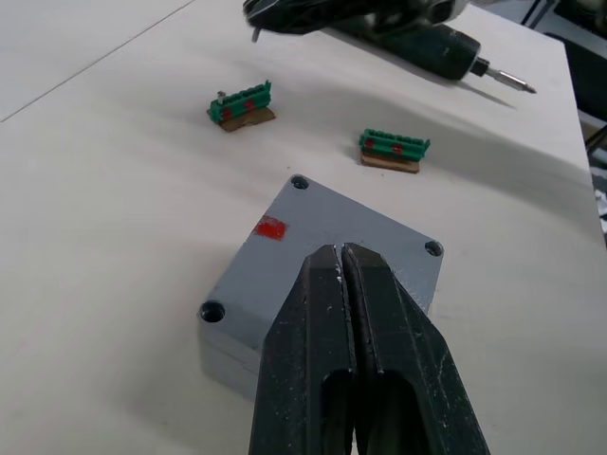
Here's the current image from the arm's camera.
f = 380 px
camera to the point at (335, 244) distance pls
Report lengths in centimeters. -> About 13.9 cm
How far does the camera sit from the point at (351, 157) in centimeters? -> About 25.0 cm
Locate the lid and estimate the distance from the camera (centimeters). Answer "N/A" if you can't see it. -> (318, 220), 14.4 cm
